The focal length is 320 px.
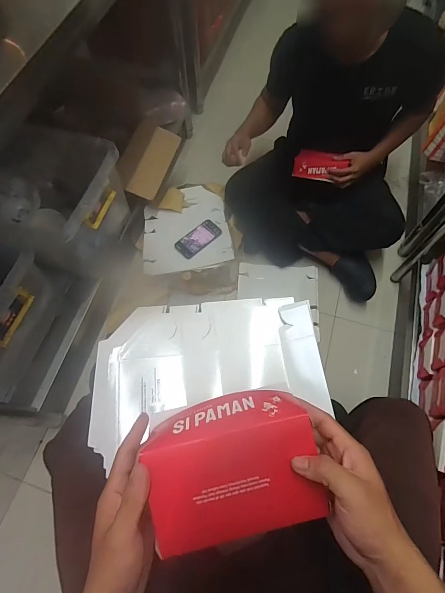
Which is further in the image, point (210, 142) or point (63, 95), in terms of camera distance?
point (210, 142)

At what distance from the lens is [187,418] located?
1.158 ft

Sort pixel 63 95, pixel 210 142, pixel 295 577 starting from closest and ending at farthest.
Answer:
pixel 295 577
pixel 63 95
pixel 210 142

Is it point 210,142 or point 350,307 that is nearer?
point 350,307

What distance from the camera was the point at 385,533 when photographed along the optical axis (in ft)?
0.93

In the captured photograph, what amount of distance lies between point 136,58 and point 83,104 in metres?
0.26

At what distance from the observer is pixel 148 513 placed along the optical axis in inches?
12.45

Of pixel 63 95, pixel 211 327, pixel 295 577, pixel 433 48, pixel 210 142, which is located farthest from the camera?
pixel 210 142

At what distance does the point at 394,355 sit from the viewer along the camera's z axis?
42.01 inches

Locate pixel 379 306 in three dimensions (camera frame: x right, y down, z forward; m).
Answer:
(0.570, 0.037, 1.155)

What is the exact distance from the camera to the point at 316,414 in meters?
0.37

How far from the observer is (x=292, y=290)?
46.38 inches

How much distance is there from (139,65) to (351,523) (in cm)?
148.1

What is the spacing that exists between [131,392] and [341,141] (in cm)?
102.5

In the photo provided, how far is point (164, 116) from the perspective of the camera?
1.26 meters

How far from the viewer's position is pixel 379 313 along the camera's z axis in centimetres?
114.8

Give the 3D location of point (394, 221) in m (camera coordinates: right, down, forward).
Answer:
(0.549, -0.239, 1.018)

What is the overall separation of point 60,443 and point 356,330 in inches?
37.96

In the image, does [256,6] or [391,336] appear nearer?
[391,336]

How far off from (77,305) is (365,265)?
0.96 metres

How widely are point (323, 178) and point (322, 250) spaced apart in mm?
247

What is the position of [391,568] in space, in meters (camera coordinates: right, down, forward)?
(0.148, 0.239, 0.281)

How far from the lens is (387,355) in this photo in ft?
3.60
